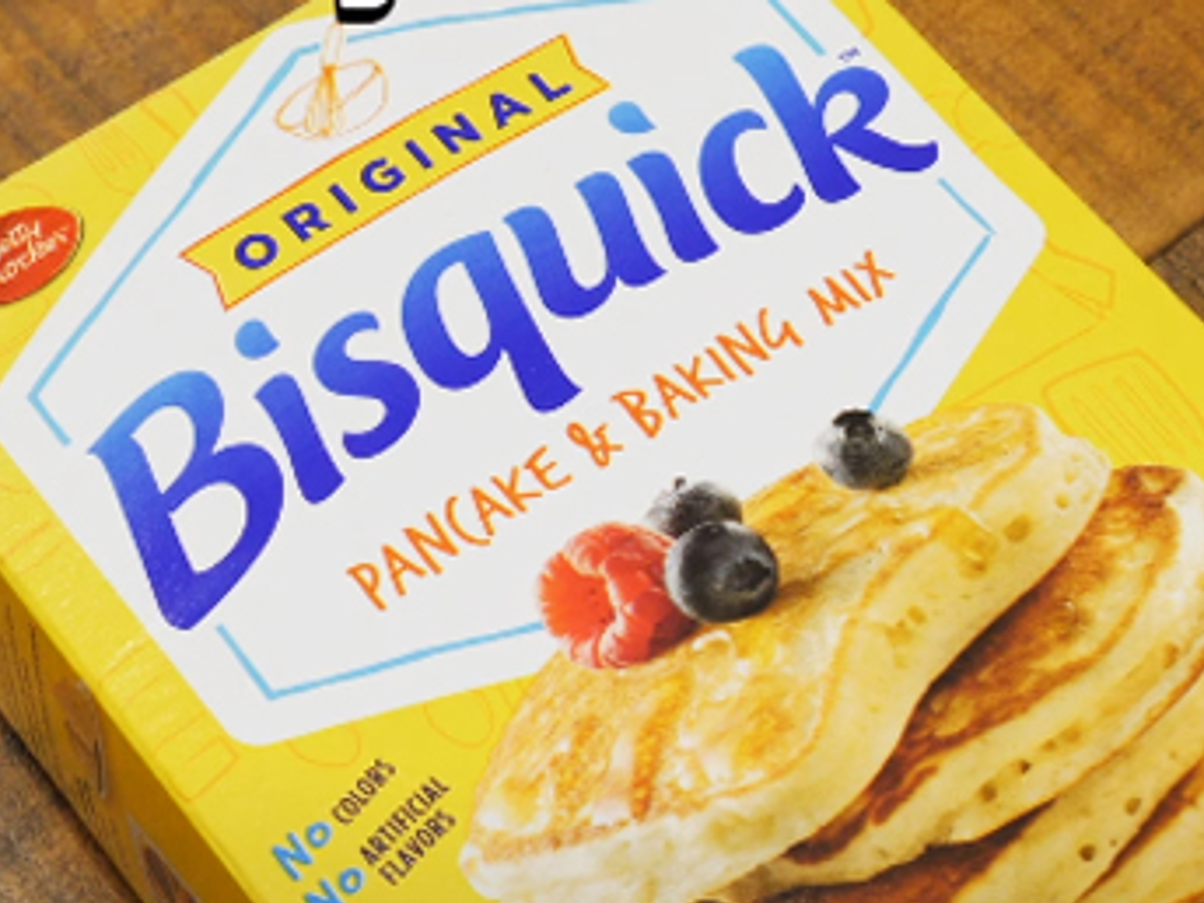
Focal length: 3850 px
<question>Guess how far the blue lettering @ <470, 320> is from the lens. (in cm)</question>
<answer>58.6</answer>
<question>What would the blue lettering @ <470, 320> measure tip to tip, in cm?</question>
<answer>13.3</answer>
